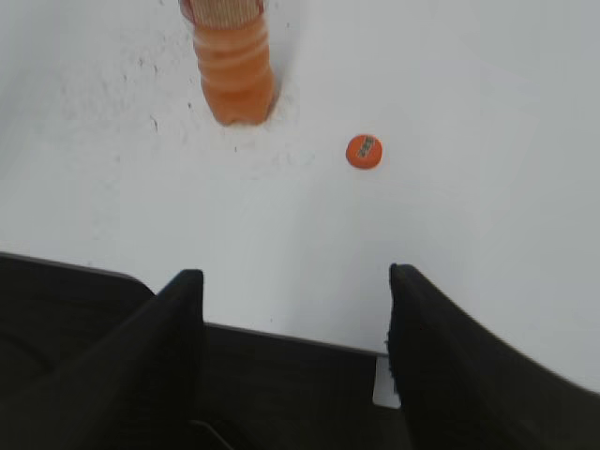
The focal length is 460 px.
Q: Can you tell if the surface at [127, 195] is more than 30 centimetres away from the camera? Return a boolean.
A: true
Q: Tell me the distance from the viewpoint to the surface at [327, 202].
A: 35.9 centimetres
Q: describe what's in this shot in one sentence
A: A wrist camera looks down past dark gripper fingers at a white table with an orange bottle and a small round orange-red object on it.
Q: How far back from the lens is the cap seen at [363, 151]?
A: 36.8 centimetres
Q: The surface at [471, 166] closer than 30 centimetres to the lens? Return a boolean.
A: false
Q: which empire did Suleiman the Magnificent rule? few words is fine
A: The Ottoman Empire
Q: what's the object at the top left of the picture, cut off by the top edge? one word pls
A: Bottle
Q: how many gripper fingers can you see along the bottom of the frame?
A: There are two gripper fingers.
